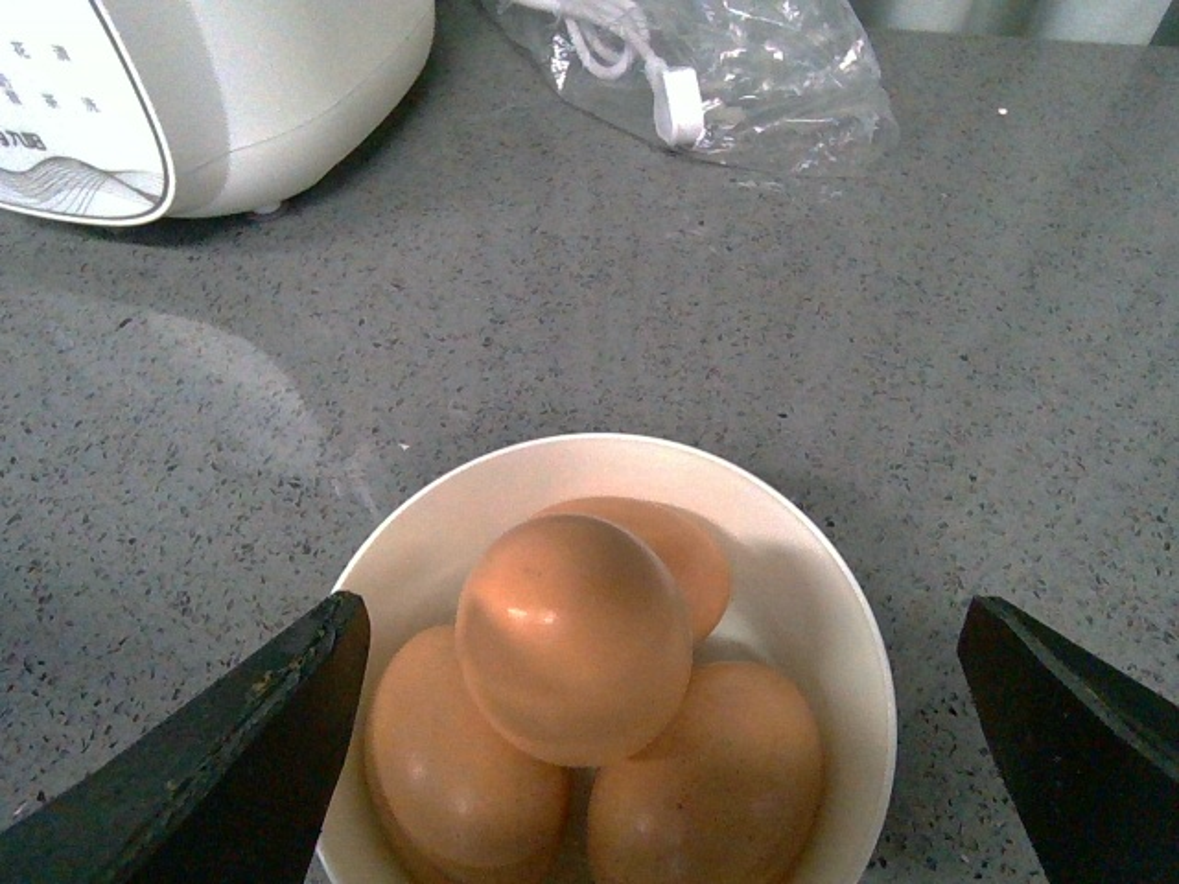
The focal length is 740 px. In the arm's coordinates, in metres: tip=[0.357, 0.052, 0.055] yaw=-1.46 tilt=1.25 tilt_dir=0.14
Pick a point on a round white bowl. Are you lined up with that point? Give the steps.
Round white bowl: pixel (800, 616)
Spot straight below the gripper: (649, 691)
Offset right in the picture ~ 0.036 m
Offset up in the picture ~ 0.033 m
Picture right, in the arm's axes = (cos(yaw), sin(yaw)) = (cos(-1.46), sin(-1.46)) = (0.111, -0.994)
Picture up, in the arm's axes = (-sin(yaw), cos(yaw)) = (0.994, 0.111)
Move = offset right * picture right + offset up * picture up = 0.036 * (0.111, -0.994) + 0.033 * (0.994, 0.111) = (0.037, -0.032) m
New position = tip + move = (0.357, 0.052) + (0.037, -0.032) = (0.394, 0.020) m
Length of the move = sqrt(0.037**2 + (-0.032)**2) = 0.049 m
Lined up (within 0.02 m)? 0.049 >= 0.02, so no
